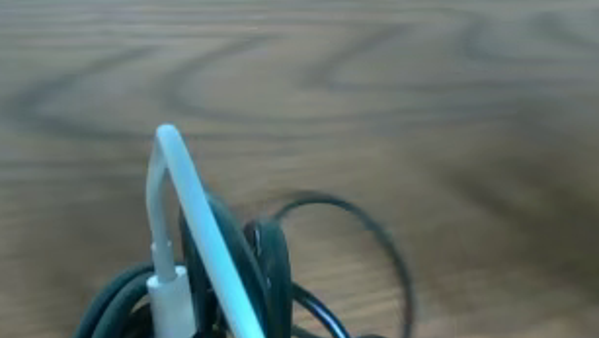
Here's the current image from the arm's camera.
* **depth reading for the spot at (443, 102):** 47 cm
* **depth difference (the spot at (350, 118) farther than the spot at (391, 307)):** 6 cm
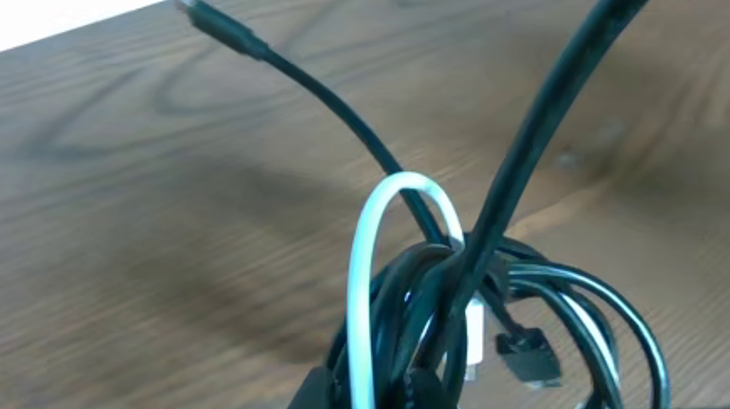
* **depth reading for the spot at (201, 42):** 47 cm
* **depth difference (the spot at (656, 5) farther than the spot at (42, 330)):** 23 cm
